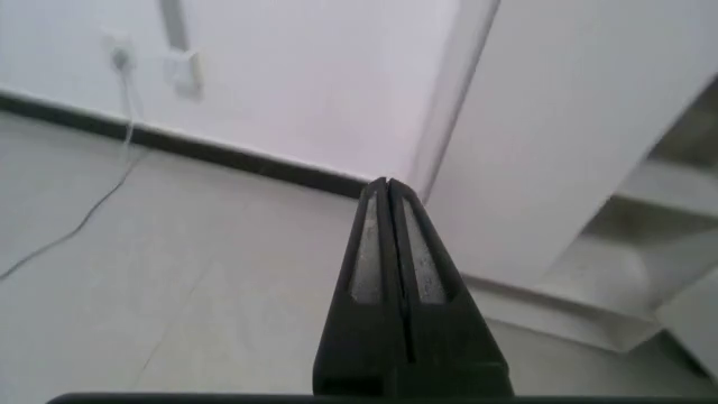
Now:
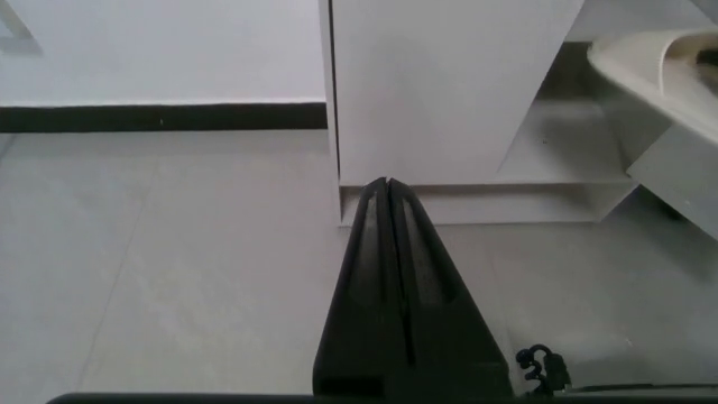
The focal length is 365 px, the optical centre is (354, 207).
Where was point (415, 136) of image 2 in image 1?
[481, 237]
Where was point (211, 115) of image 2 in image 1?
[307, 173]
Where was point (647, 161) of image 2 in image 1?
[674, 309]
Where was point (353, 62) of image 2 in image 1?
[454, 174]
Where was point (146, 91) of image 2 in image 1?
[264, 143]
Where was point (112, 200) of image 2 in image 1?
[211, 220]
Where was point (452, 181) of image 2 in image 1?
[500, 281]
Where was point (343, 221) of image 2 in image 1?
hidden
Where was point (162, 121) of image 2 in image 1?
[266, 168]
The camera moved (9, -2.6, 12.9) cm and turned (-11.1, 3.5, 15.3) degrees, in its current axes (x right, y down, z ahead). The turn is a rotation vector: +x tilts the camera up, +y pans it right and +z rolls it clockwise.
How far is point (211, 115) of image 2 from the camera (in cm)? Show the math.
Match in image 1: (307, 173)
Lens distortion: small
Without the rotation = (307, 173) rotated by (11.1, -3.5, -15.3) degrees = (265, 117)
Parallax in x = 265 - 211 = 54 px
Pixels from centre = 265 - 354 = -89 px
Depth = (focal length * move right - pixels from centre * move ahead) / parallax = (365 * 9 - (-89) * 12.9) / 54 = (3285 - (-1148.1)) / 54 = 4433.1 / 54 = 82.1 cm
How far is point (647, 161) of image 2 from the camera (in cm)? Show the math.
Match in image 1: (674, 309)
Lens distortion: too large to triangulate
Depth by eye: about 58.4 cm
